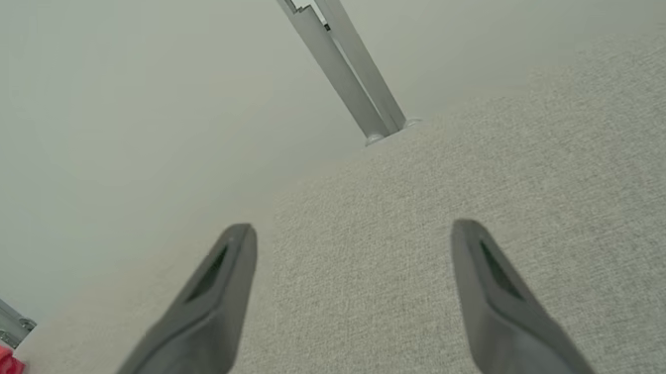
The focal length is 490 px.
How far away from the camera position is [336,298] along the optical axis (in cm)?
31.4

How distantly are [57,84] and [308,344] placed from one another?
0.766 metres

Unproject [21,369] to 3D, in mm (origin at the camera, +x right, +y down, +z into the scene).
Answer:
(-349, 205, 539)

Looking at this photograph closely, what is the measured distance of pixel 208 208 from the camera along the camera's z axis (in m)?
0.953

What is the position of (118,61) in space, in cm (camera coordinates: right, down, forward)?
(-35.2, -20.6, 80.9)

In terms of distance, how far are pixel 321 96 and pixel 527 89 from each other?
0.444 m

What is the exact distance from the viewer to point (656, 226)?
22.8 cm

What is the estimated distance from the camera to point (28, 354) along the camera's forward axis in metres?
0.569

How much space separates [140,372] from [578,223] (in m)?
0.242

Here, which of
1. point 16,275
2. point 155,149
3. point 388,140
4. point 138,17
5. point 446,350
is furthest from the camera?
point 16,275

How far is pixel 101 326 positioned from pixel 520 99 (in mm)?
457

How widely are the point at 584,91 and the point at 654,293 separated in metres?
0.188

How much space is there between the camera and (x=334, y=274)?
0.336 m

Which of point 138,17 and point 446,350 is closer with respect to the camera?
point 446,350

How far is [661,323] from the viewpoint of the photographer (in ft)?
0.636

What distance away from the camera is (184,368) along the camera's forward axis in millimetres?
75

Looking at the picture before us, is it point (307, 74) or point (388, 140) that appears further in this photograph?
point (307, 74)

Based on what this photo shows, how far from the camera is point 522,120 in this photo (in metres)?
0.361

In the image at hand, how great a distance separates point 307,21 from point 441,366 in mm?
612

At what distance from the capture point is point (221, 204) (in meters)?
0.943

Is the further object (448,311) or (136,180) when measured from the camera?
(136,180)

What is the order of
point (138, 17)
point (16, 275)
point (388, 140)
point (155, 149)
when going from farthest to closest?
point (16, 275)
point (155, 149)
point (138, 17)
point (388, 140)

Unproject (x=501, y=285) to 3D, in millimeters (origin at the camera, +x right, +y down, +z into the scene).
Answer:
(32, 18, 90)
